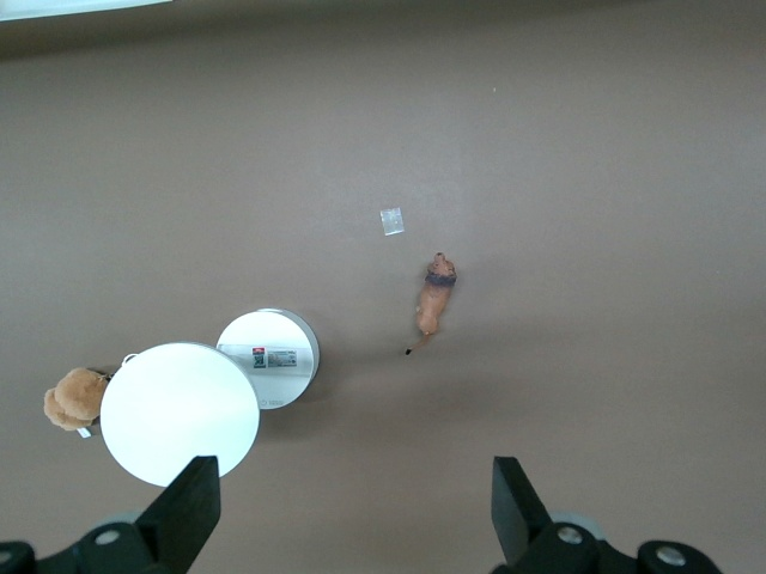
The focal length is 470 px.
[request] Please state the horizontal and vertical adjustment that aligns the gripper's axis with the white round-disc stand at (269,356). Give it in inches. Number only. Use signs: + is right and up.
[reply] [-5.0, -1.9]
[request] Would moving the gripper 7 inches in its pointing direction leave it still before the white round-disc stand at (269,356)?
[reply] Yep
